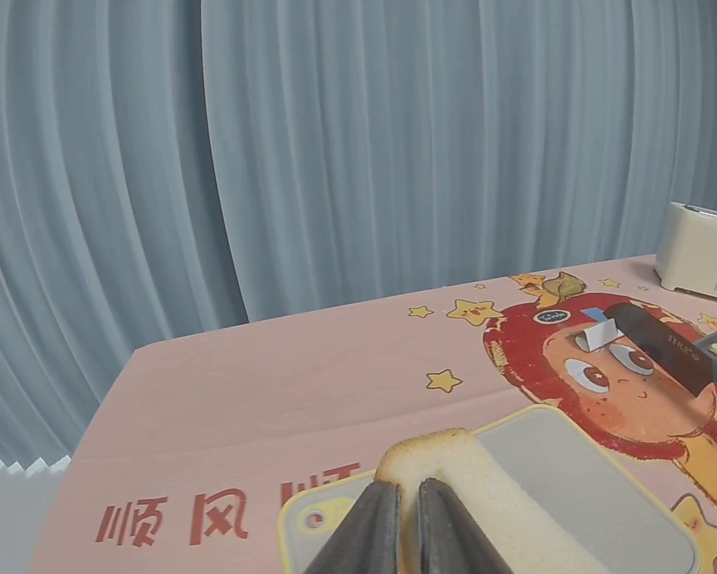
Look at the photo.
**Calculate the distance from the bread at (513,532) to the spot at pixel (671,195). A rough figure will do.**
2.00 m.

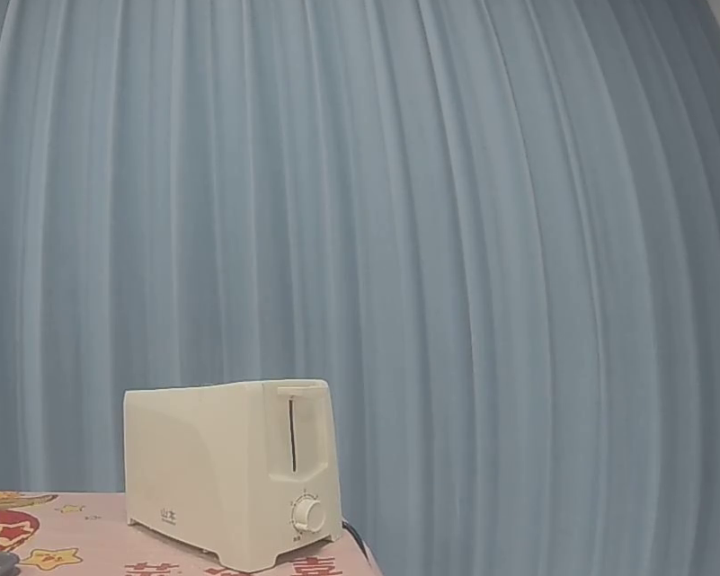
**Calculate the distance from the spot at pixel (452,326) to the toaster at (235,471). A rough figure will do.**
1.02 m.

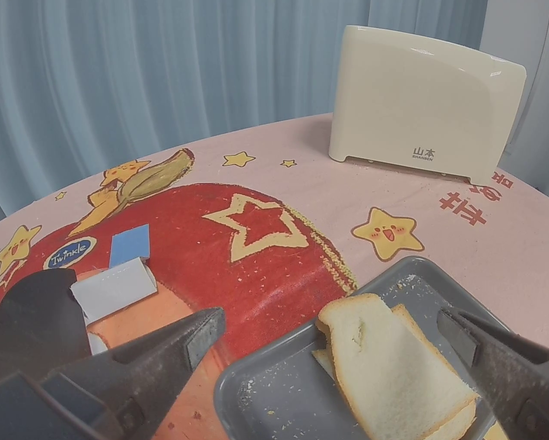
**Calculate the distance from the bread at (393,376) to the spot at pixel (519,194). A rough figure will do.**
0.32 m.

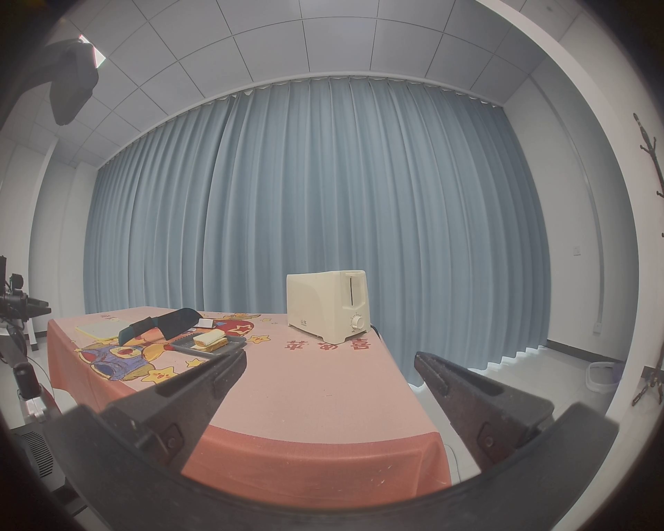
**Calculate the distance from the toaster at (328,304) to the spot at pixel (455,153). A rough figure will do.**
1.71 m.

